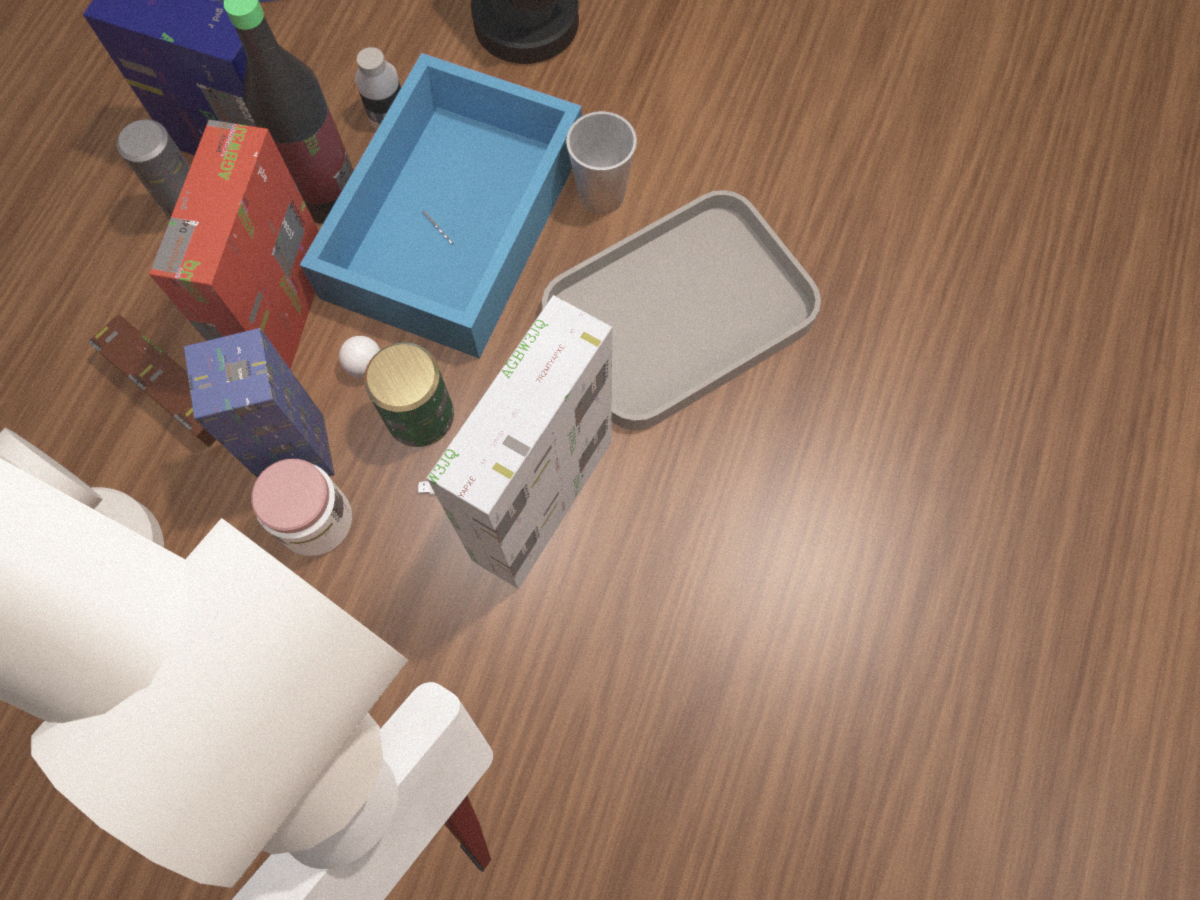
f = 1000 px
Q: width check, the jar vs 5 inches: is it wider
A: no
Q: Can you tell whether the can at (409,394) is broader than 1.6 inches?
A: yes
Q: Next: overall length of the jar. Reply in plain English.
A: The length of the jar is about 4.2 inches.
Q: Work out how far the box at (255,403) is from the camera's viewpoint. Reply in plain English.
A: The depth of the box at (255,403) is 33.9 inches.
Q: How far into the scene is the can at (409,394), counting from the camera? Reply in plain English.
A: The distance between the lens and the can at (409,394) is 38.2 inches.
